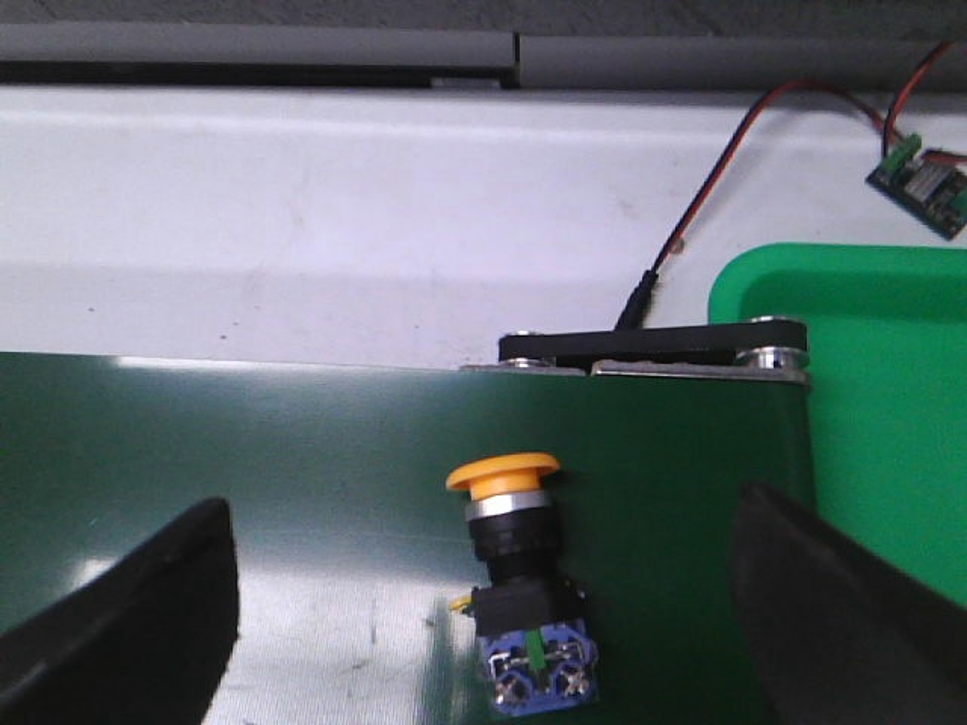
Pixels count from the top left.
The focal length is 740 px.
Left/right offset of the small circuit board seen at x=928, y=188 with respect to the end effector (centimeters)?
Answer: 21.0 centimeters right
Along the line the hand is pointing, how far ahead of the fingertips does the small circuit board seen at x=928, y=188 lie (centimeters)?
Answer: 26.6 centimeters
